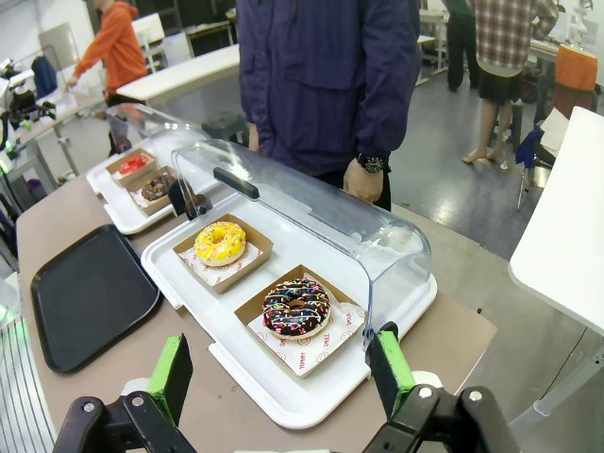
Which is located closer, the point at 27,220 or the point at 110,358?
the point at 110,358

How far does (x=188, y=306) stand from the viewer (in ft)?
1.421

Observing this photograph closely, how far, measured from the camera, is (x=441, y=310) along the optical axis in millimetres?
399

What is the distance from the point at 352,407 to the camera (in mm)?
345

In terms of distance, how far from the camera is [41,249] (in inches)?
24.56

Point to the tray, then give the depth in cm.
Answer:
[90, 298], 49.8 cm

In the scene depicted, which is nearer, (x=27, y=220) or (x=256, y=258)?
(x=256, y=258)

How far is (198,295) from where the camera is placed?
1.517 ft

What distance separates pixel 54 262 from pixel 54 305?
121 mm

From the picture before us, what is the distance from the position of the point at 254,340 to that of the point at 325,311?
93mm

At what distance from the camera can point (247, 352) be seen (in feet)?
1.262

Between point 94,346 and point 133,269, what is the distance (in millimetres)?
151

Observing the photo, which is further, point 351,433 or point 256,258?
point 256,258

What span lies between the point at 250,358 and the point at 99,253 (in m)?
0.391

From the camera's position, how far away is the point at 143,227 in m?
0.584

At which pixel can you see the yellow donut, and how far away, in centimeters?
(220, 242), 50.0 centimeters

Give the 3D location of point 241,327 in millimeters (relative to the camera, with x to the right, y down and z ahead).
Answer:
(-69, 112, 415)

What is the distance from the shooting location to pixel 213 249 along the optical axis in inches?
18.98

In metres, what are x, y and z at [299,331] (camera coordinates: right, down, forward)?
(0.003, 0.105, 0.372)
